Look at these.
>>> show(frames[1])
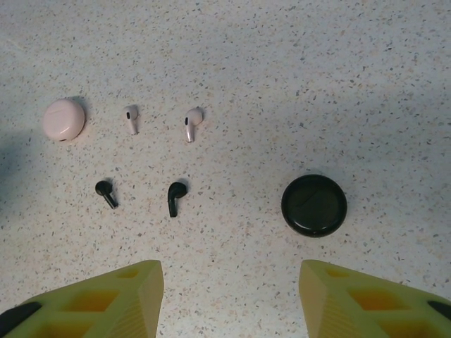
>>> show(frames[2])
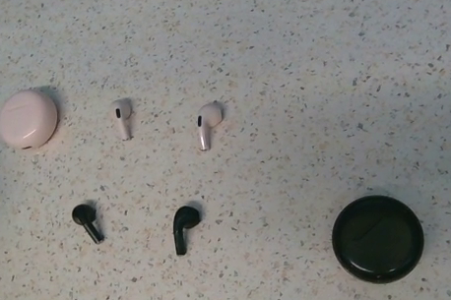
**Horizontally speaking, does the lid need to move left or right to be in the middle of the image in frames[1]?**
left

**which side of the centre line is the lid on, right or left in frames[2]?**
right

